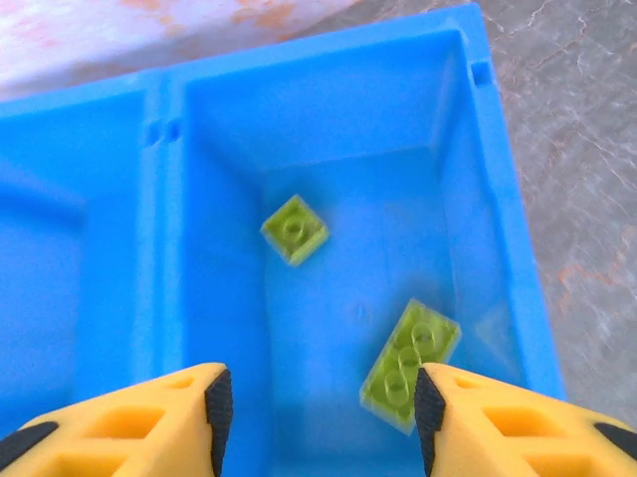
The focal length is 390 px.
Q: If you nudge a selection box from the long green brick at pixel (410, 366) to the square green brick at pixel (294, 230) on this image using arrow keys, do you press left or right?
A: left
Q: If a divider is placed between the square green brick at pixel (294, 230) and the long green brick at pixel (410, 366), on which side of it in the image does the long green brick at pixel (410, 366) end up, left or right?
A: right
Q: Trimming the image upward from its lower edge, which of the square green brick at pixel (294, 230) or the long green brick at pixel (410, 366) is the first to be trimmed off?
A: the long green brick
